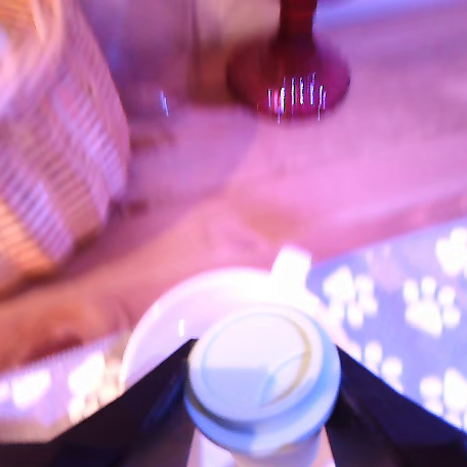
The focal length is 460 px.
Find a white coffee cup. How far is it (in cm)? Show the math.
Location: (265, 373)
Edge pixels: (189, 363), (329, 414)
Size in the image = √((329 - 189)² + (414 - 363)²) = 149 px
Actual size ≈ 3.3 cm
Depth = focal length · actual size / size in the image = 460 · 3.3 / 149 = 10.2 cm
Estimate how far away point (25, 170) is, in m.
0.189
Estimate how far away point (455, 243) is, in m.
0.278
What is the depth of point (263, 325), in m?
0.111
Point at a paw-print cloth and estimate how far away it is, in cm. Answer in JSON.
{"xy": [447, 309], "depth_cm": 25.7}
